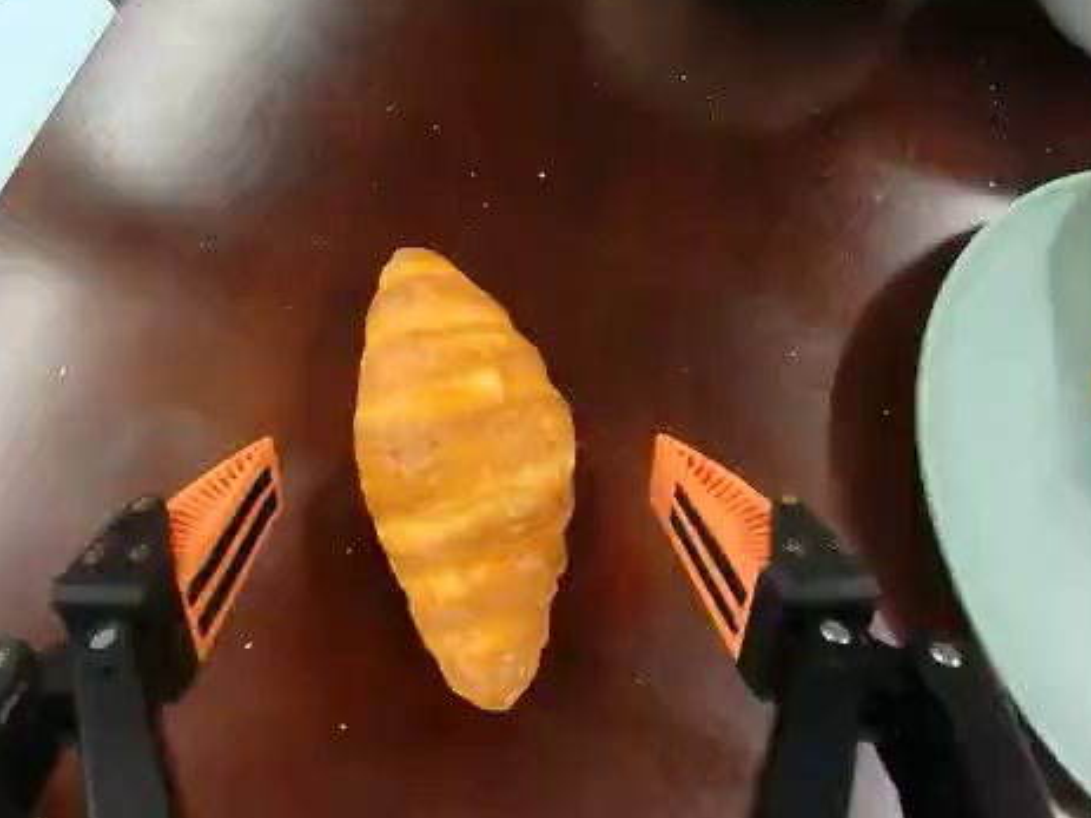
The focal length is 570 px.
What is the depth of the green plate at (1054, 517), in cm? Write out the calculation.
Physical span ~ 20.1 cm
Opposite edges: (1018, 201), (1087, 791)
Span in pixels = sqrt((1087 - 1018)**2 + (791 - 201)**2) = 594 px
Depth = focal length * physical span / span in pixels = 570 * 20.1 / 594 = 19.3 cm
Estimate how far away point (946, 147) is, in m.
0.24
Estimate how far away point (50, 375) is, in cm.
20.3
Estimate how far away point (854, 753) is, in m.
0.09
